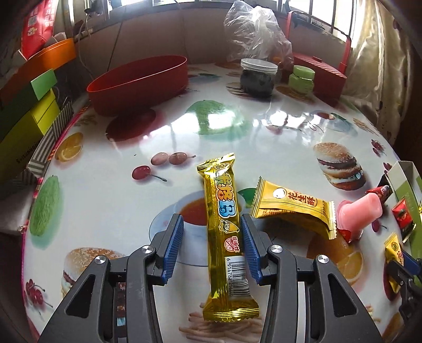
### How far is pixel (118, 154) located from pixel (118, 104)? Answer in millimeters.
I get 100 mm.

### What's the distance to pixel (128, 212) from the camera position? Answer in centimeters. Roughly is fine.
Estimated at 13 cm.

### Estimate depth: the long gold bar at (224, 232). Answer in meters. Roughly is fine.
Its depth is about 0.10 m.

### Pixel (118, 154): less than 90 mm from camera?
No.

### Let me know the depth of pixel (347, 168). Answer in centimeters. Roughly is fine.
16 cm, roughly.

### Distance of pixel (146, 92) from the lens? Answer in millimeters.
Looks like 210 mm.

